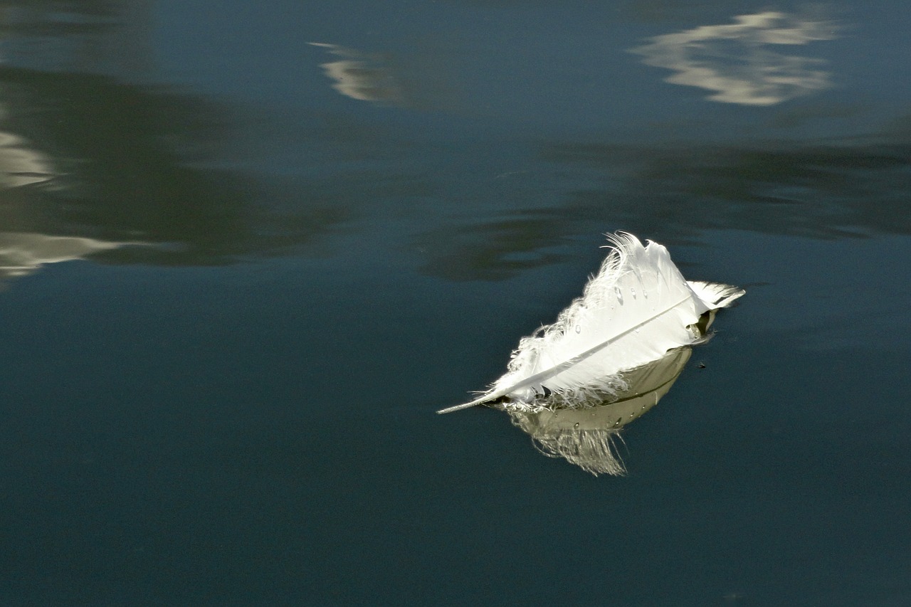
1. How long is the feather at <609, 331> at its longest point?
roughly 0.120 m
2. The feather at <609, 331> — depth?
roughly 0.527 m
